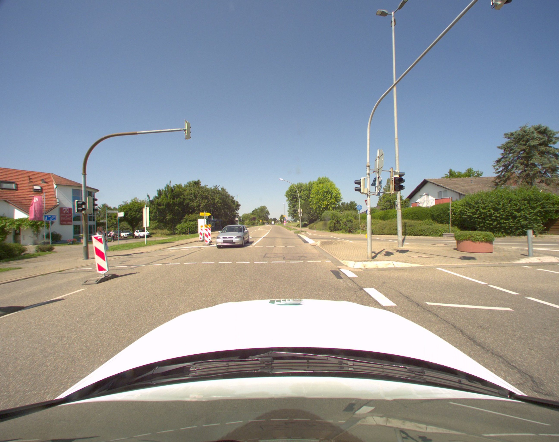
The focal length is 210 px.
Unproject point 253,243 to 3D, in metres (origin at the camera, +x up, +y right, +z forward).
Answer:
(-1.67, -2.07, 14.63)

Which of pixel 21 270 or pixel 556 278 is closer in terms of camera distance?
pixel 556 278

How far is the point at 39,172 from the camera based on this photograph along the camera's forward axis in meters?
30.5

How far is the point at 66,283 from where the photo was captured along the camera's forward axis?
5756mm

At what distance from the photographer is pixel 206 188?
164ft

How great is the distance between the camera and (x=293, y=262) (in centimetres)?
773

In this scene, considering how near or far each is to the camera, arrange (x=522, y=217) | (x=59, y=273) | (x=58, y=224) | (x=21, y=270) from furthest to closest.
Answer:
(x=58, y=224)
(x=522, y=217)
(x=21, y=270)
(x=59, y=273)

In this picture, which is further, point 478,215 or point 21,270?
point 478,215

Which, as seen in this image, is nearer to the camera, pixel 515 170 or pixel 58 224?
pixel 515 170

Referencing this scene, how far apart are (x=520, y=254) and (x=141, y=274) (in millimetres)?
13515

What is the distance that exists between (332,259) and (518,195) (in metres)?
15.1

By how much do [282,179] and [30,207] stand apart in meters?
32.2

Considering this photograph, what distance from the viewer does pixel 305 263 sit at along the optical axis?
7.61 metres

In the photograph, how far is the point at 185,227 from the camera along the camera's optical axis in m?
37.8

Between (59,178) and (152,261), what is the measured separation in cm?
3608

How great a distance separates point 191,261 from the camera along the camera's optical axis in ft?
27.7

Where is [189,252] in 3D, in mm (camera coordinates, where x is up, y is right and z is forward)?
(-1750, -5075, 11237)

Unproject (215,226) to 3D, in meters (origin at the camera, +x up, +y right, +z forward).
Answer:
(-1.81, -18.75, 57.65)

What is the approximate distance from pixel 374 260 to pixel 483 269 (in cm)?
294

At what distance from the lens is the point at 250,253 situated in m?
10.2

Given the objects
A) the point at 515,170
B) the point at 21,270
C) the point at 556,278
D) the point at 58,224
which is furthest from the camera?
the point at 58,224

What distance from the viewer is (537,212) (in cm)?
1317

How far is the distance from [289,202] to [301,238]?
168 feet
